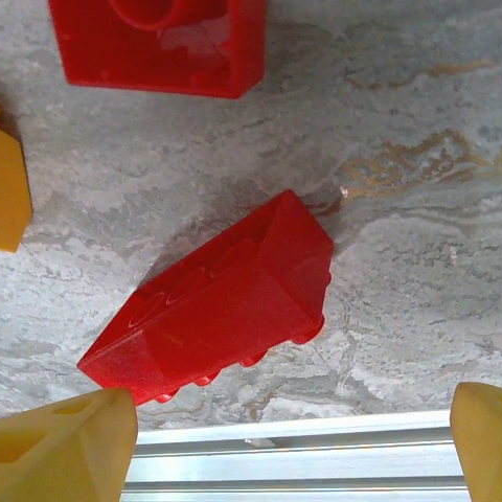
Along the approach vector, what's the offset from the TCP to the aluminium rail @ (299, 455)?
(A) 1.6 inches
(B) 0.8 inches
(A)
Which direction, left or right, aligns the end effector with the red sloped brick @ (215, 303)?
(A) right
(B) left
(B)
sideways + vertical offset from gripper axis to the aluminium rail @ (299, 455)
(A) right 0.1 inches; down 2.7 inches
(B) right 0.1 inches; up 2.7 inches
(A)
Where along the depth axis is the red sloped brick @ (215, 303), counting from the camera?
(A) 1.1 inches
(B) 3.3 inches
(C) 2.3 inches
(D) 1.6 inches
(B)
